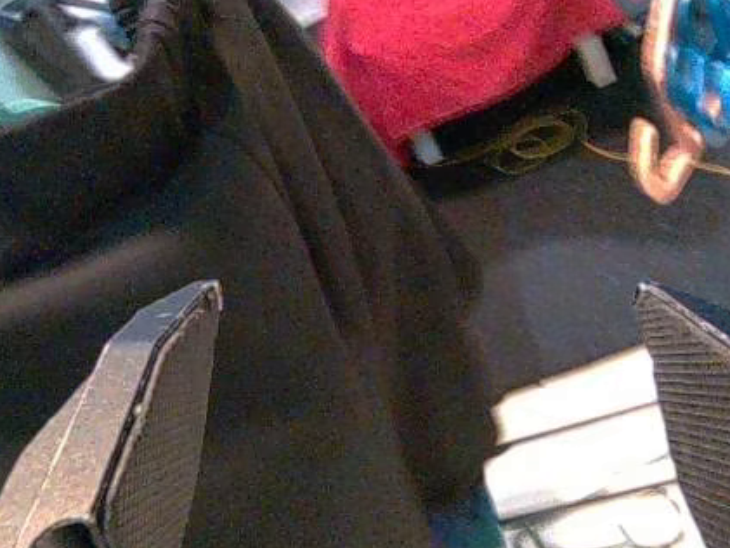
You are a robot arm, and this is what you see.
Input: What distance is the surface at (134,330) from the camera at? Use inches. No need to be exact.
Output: 4 inches
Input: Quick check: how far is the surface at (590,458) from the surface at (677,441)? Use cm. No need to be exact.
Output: 85 centimeters
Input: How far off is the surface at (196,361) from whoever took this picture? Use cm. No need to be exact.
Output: 10 centimeters
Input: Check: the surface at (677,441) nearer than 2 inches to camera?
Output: No
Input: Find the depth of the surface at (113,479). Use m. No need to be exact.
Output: 0.07 meters
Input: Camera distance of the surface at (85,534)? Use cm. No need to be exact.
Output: 7 centimeters
